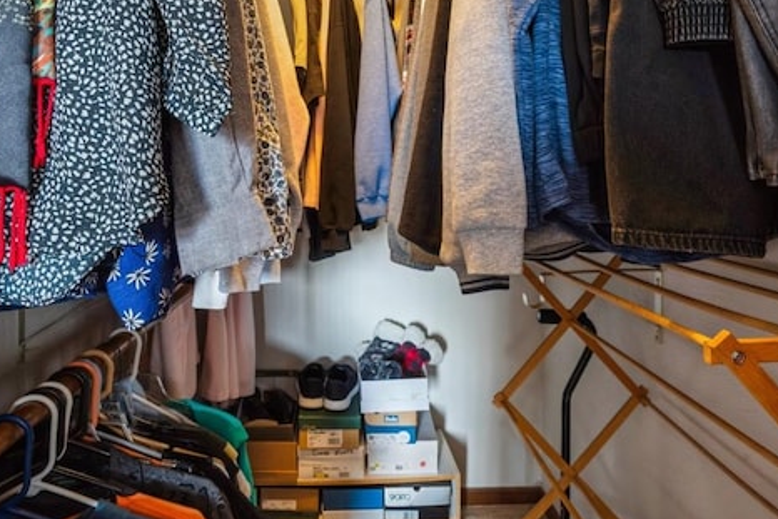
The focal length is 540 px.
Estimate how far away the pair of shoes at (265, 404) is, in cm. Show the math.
Edges: (232, 405), (299, 407)
Physical size across the line of sight ≈ 21.7 cm
Apparent size = √((299 − 232)² + (407 − 405)²) = 67 px
Depth = focal length × physical size ÷ apparent size = 540 × 21.7 ÷ 67 = 174.9 cm
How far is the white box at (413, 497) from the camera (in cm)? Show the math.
Edges: (383, 497), (451, 494)
Physical size across the line of sight ≈ 20.2 cm
Apparent size = √((451 − 383)² + (497 − 494)²) = 68 px
Depth = focal length × physical size ÷ apparent size = 540 × 20.2 ÷ 68 = 160.4 cm
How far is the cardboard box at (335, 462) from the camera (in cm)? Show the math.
Edges: (297, 465), (365, 462)
Physical size across the line of sight ≈ 20.4 cm
Apparent size = √((365 − 297)² + (465 − 462)²) = 68 px
Depth = focal length × physical size ÷ apparent size = 540 × 20.4 ÷ 68 = 162.0 cm
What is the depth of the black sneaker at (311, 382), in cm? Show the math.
Edges: (311, 361), (311, 409)
Physical size across the line of sight ≈ 15.1 cm
Apparent size = 409 − 361 = 48 px
Depth = focal length × physical size ÷ apparent size = 540 × 15.1 ÷ 48 = 169.9 cm
